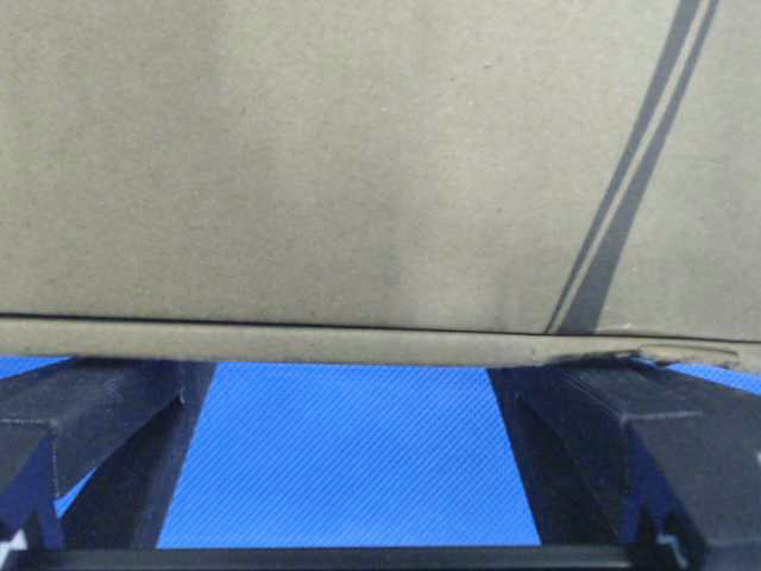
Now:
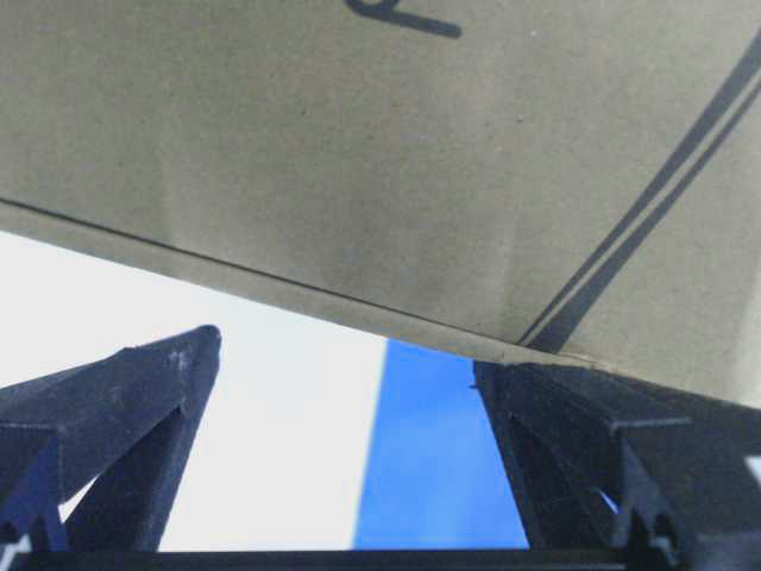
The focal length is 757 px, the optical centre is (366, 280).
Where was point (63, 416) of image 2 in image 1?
on the gripper
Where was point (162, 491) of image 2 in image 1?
on the gripper
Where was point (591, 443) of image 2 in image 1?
on the gripper
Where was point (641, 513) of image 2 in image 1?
on the gripper
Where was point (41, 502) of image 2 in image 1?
on the gripper
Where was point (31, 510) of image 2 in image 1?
on the gripper
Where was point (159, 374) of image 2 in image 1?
on the gripper
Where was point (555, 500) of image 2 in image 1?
on the gripper
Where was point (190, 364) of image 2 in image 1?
on the gripper
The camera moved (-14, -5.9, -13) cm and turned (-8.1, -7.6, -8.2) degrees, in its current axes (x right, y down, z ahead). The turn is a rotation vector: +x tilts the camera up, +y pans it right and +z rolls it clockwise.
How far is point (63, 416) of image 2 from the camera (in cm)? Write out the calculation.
In image 1: it moves with the camera, so can't triangulate
Estimated depth ≈ 9.8 cm
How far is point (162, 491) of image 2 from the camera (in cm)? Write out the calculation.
In image 1: it moves with the camera, so can't triangulate
Estimated depth ≈ 13.1 cm
